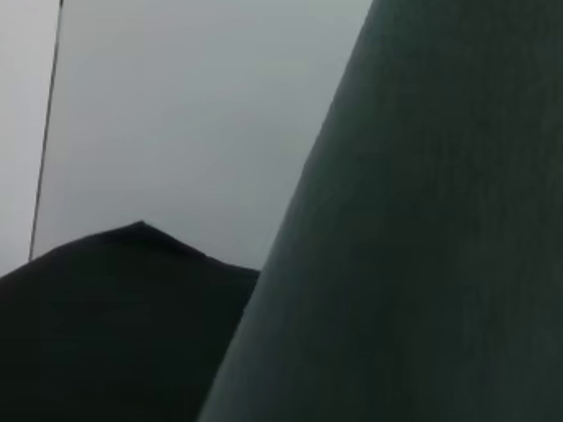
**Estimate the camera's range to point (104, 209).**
Maybe 92.8 centimetres.

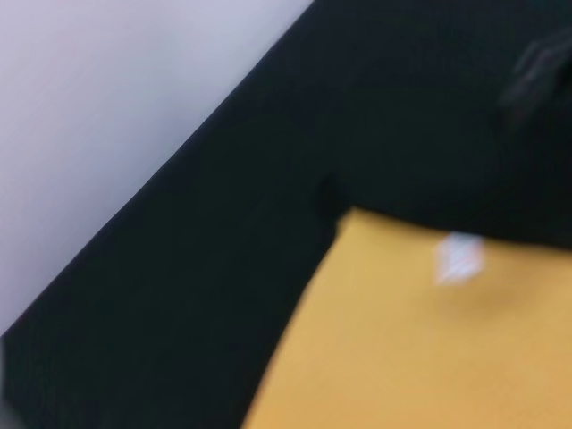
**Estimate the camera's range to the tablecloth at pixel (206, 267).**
Maybe 40.3 centimetres.

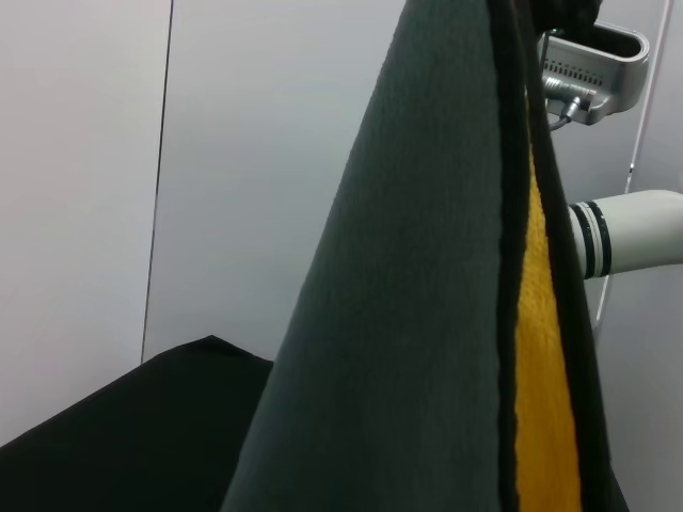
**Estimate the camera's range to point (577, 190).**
Maybe 142.1 centimetres.

